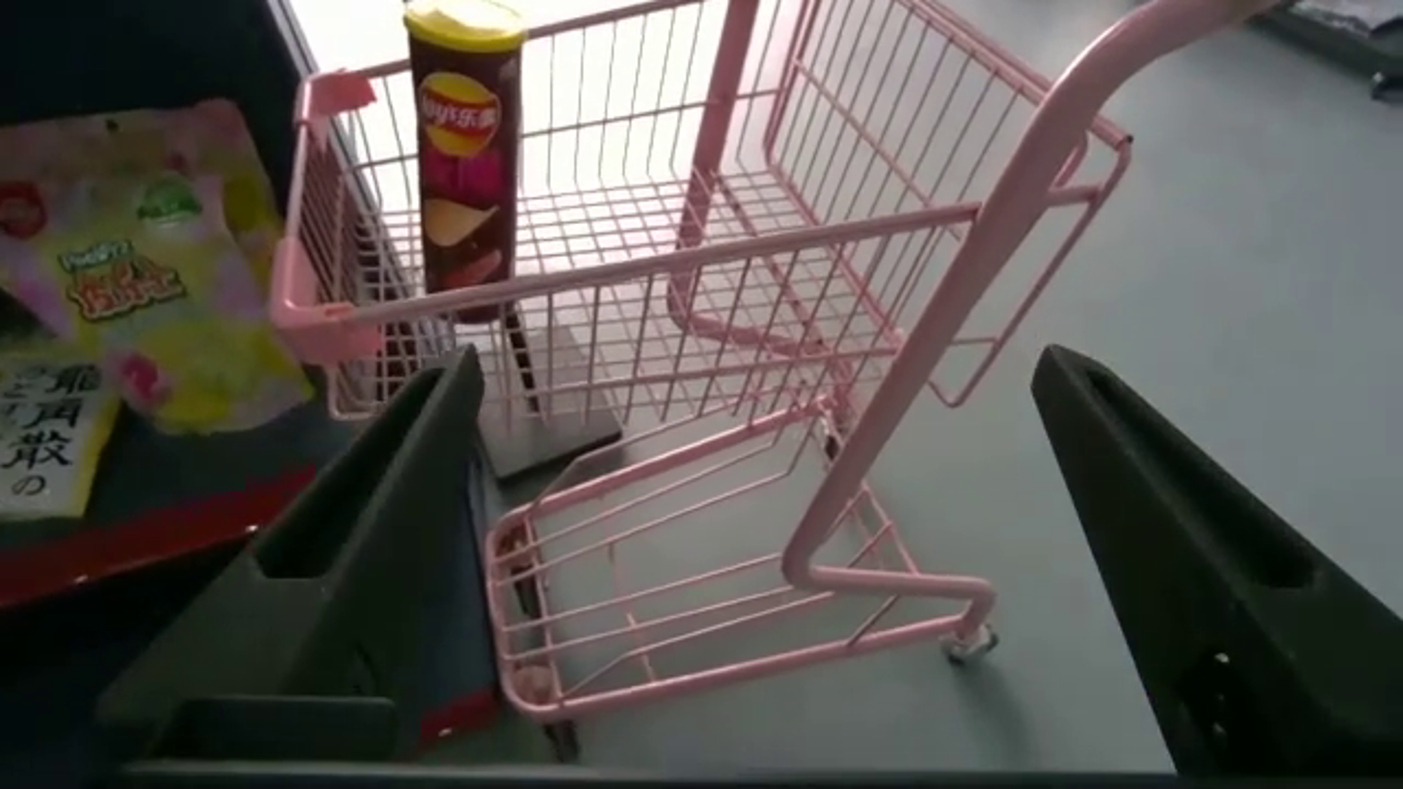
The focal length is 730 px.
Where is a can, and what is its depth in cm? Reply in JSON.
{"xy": [461, 261], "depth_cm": 49.2}
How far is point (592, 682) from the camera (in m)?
0.918
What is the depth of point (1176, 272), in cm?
155.0
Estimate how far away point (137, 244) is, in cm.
50.0
